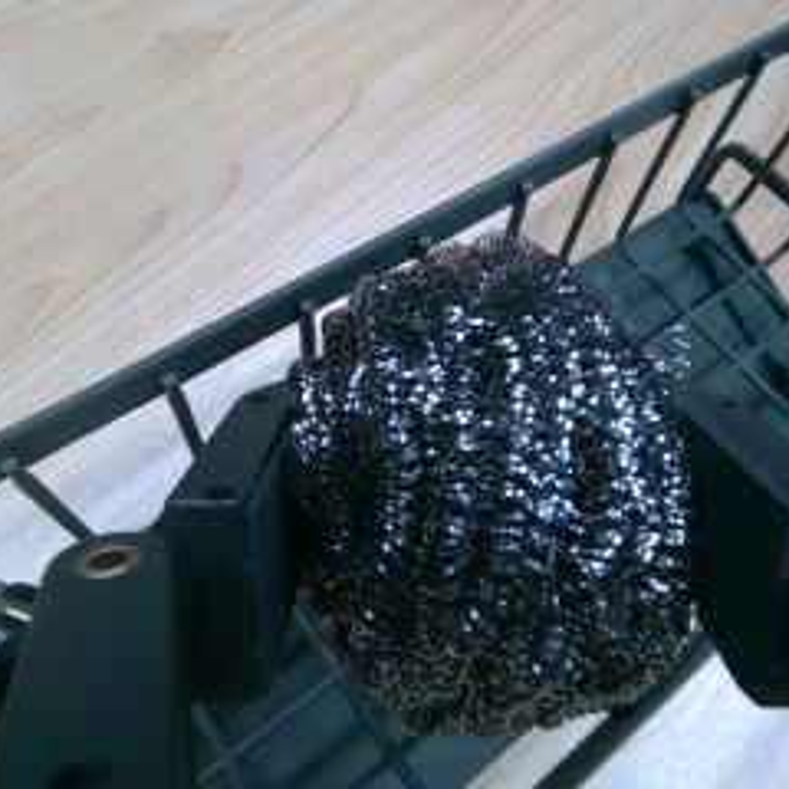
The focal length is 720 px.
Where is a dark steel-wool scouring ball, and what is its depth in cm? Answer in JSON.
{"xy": [494, 484], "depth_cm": 7.3}
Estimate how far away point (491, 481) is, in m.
0.073
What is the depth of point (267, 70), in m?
0.295
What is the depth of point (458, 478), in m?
0.073
